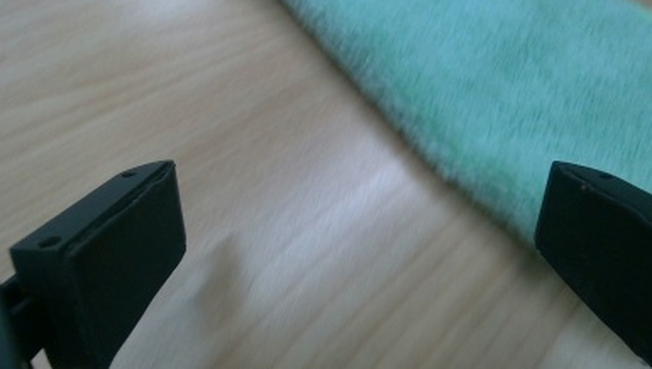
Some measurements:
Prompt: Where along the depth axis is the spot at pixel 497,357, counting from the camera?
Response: 11 cm

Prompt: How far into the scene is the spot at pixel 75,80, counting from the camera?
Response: 15 cm

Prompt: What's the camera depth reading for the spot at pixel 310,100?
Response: 14 cm

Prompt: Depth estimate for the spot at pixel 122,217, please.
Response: 7 cm

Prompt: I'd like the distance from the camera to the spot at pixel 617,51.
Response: 15 cm

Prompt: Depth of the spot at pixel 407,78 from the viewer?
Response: 14 cm

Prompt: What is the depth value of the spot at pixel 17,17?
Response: 16 cm

